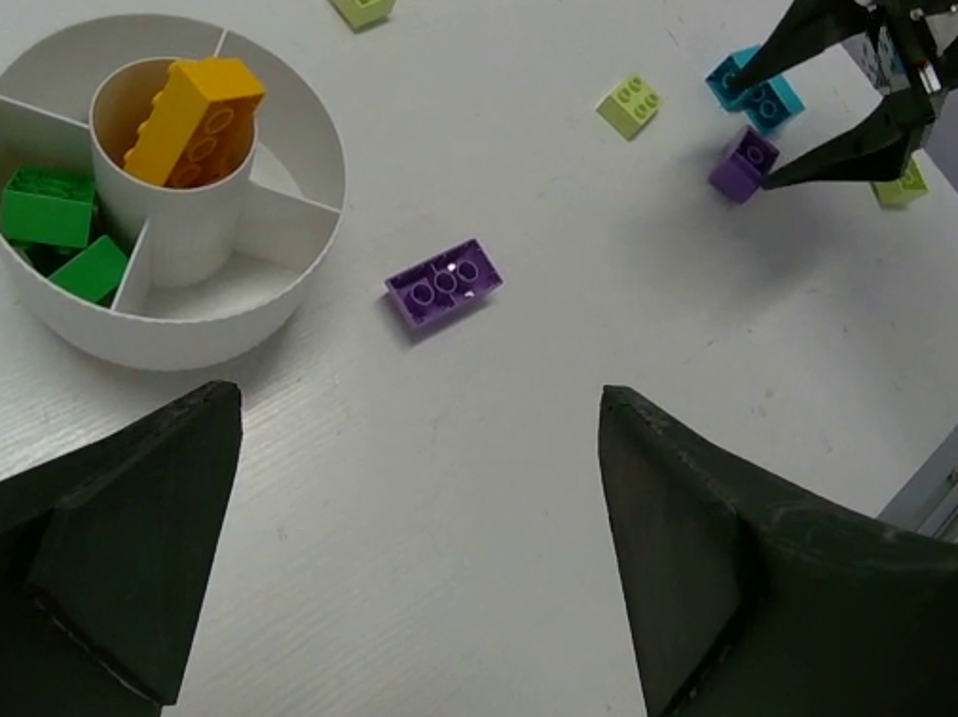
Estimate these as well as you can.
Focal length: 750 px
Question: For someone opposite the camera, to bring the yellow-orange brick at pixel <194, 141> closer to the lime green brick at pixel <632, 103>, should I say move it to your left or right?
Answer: left

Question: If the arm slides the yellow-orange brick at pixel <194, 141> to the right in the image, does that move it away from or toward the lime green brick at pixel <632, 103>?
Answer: toward

